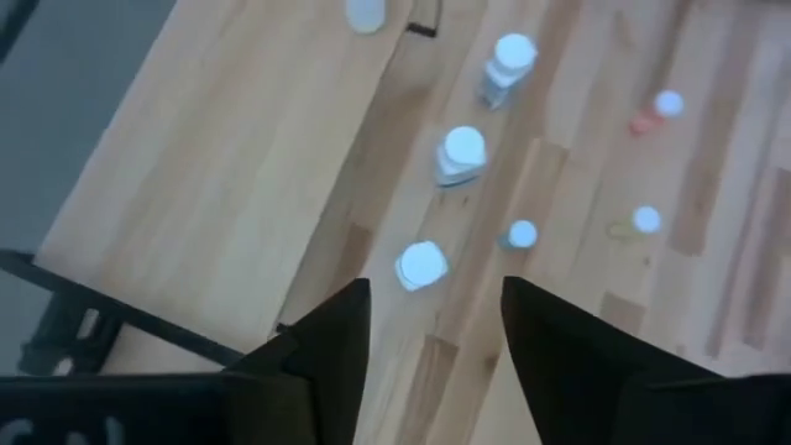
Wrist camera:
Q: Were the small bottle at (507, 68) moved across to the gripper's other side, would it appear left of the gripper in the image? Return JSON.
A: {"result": "yes"}
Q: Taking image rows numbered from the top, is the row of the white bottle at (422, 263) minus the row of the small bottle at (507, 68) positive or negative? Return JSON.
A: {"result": "positive"}
